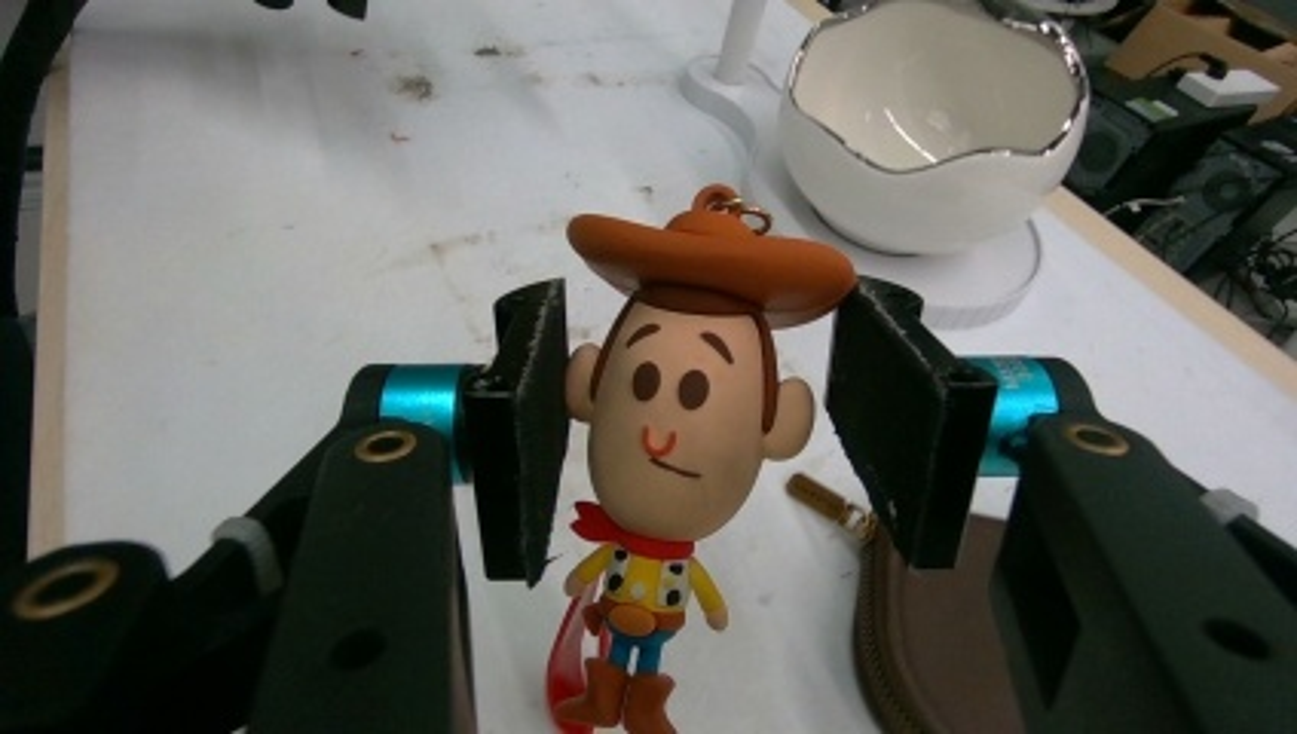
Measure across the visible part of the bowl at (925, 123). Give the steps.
True span ≈ 12.7 cm
Edge pixels: (778, 126), (1084, 126)
Span in pixels = 1084 - 778 = 306 px
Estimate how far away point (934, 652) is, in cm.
19.0
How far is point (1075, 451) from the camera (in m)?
0.07
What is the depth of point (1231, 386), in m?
0.33
